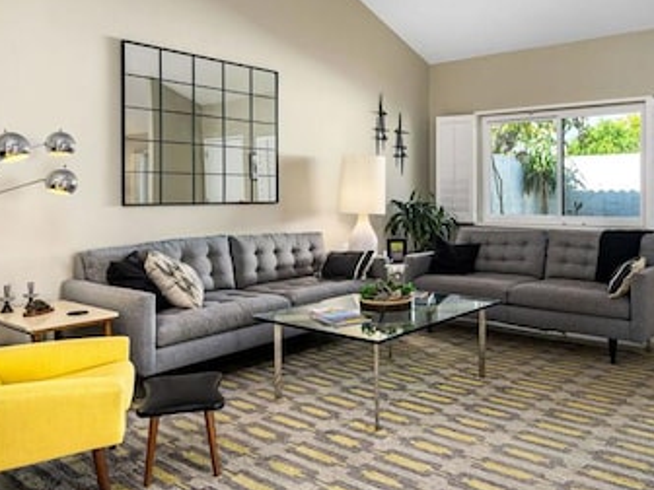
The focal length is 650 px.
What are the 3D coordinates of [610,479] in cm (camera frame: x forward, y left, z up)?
(270, -116, -95)

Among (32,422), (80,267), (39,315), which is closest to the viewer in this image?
(32,422)

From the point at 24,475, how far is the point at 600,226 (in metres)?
5.20

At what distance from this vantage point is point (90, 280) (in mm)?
4200

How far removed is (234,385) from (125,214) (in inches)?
57.2

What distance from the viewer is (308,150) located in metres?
5.82

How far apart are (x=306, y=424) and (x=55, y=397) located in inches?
53.3

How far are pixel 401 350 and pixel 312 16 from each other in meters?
3.09

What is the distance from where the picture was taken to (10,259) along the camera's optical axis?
396cm

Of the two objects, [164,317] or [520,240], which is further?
[520,240]

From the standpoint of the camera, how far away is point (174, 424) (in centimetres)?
339

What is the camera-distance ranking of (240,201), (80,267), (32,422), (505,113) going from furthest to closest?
1. (505,113)
2. (240,201)
3. (80,267)
4. (32,422)

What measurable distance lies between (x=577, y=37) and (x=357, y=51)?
6.95ft

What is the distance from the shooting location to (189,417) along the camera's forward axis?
352 centimetres

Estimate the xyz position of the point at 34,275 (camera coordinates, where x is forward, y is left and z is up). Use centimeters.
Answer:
(407, 180, -17)

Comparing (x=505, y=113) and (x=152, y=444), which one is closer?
(x=152, y=444)

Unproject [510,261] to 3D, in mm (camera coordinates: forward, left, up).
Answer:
(5544, -1585, -132)

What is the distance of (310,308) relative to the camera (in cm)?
406

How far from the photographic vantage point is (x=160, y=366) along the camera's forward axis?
3.72 meters

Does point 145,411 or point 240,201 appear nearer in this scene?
point 145,411

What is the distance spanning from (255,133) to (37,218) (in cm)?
190

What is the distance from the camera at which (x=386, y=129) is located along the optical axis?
6.65m

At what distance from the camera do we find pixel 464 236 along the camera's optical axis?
5.91 metres
